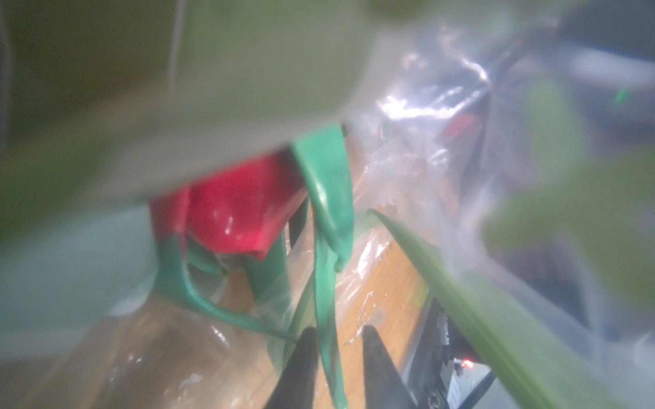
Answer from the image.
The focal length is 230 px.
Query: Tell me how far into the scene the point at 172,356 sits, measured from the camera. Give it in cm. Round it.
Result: 11 centimetres.
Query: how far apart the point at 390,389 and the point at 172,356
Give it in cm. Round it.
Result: 10 centimetres.
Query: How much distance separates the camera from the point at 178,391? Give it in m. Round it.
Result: 0.11 metres.
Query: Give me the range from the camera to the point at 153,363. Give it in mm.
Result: 102 millimetres.
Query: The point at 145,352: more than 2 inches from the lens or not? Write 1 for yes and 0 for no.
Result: 1
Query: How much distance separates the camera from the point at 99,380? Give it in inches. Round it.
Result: 4 inches.
